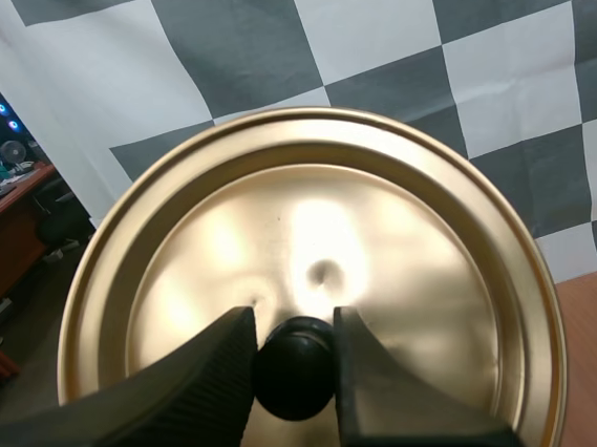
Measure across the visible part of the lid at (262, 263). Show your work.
True size ≈ 16.5 cm
Edge pixels: (91, 240), (556, 304)
Apparent size = √((556 - 91)² + (304 - 240)²) = 469 px
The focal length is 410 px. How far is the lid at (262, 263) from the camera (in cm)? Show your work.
Depth = focal length × true size / apparent size = 410 × 16.5 / 469 = 14.4 cm
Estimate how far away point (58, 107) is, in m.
0.51
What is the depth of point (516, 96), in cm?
53.6
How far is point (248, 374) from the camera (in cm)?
11.5
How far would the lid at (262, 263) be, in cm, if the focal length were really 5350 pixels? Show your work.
Depth = focal length × true size / apparent size = 5350 × 16.5 / 469 = 188.2 cm
